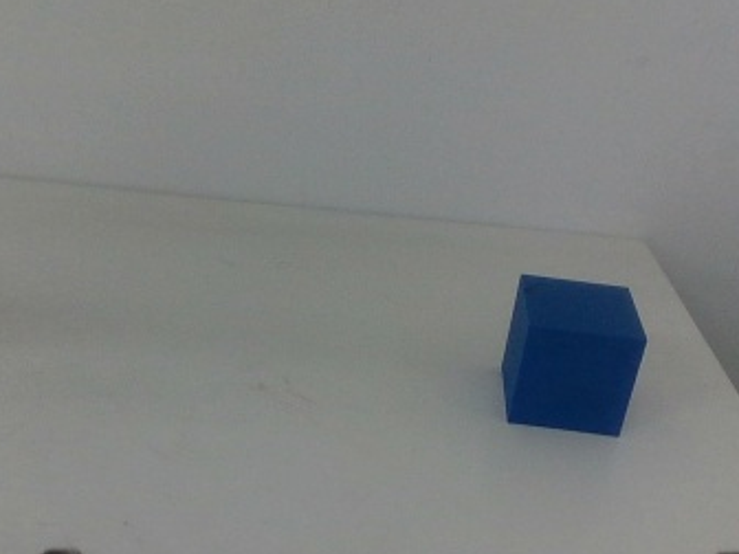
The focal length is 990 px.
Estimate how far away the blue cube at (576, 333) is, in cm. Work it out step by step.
True span ≈ 7.0 cm
Edge pixels: (564, 430), (583, 282)
Span in pixels = √((583 - 564)² + (430 - 282)²) = 149 px
Distance from the camera = focal length · true span / span in pixels = 990 · 7.0 / 149 = 46.5 cm
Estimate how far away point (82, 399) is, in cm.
43.1
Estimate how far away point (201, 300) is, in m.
0.521
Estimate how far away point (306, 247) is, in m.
0.595
